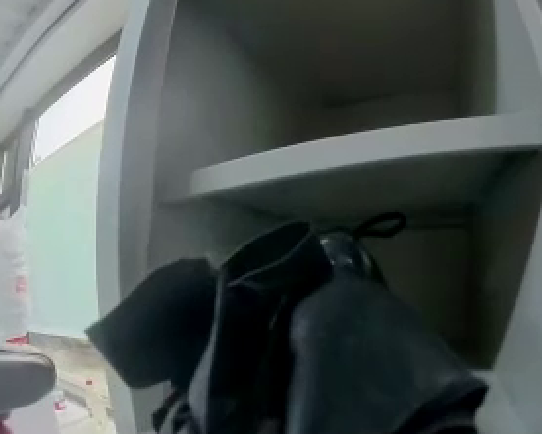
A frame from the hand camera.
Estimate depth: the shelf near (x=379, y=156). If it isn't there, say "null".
18.1 centimetres

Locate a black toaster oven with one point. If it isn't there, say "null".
null

